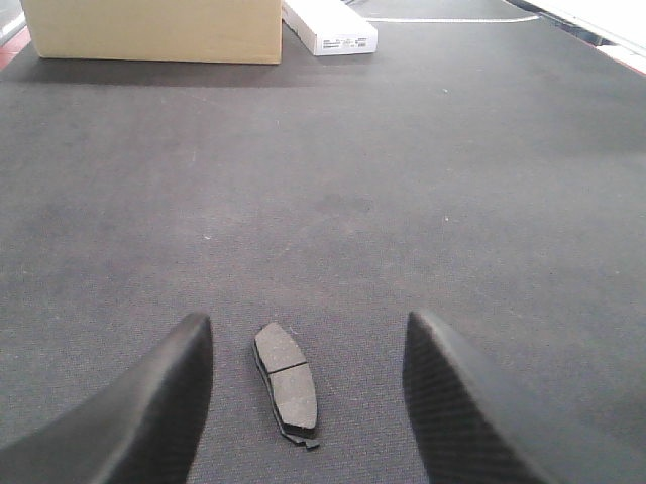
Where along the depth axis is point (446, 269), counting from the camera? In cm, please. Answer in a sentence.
Along the camera's viewing axis, point (446, 269) is 51.5 centimetres out.
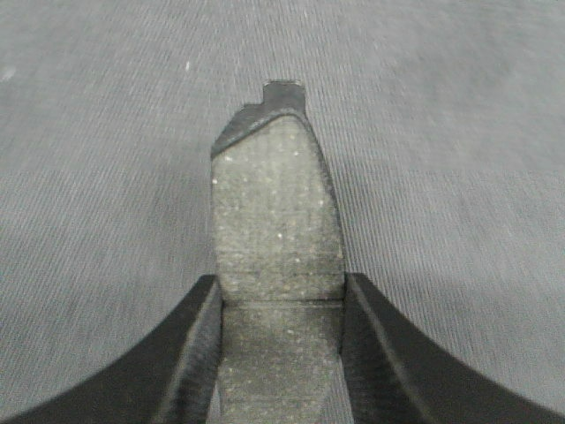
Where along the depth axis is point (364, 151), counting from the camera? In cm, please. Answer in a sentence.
Along the camera's viewing axis, point (364, 151) is 17.4 centimetres out.
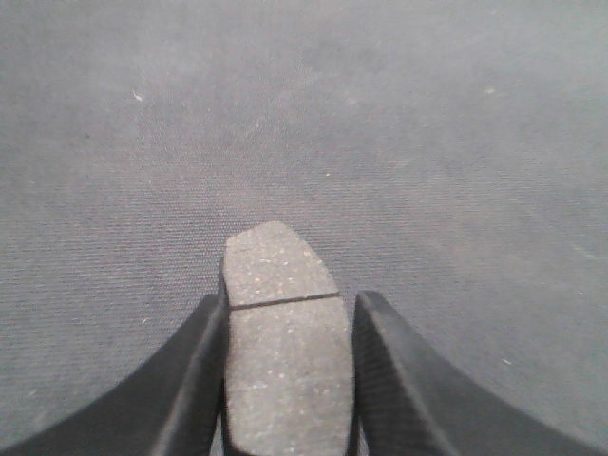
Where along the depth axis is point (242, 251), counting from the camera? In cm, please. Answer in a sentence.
Along the camera's viewing axis, point (242, 251) is 15.5 centimetres out.
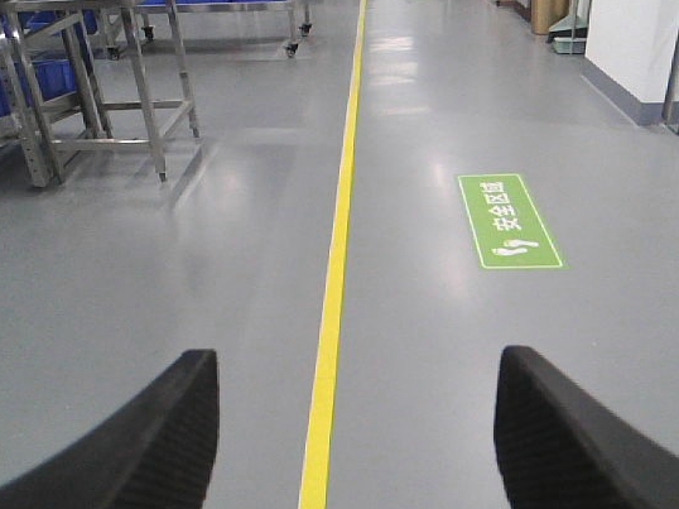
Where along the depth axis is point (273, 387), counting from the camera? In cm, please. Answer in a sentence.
Along the camera's viewing axis, point (273, 387) is 163.4 centimetres out.
